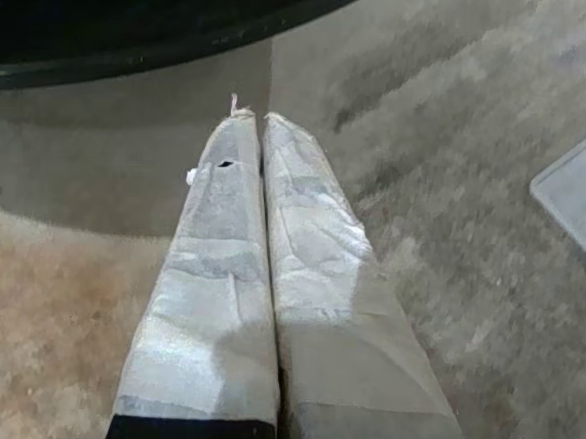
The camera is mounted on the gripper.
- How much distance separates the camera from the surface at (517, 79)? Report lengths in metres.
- 0.972 metres
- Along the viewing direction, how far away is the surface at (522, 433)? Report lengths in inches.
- 30.4 inches
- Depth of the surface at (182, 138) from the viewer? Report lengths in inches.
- 31.8 inches
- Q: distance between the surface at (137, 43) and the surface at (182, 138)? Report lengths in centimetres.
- 47.9 centimetres
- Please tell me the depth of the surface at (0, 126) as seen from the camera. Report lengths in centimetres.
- 75.5 centimetres
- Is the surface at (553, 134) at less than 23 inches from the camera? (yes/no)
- no
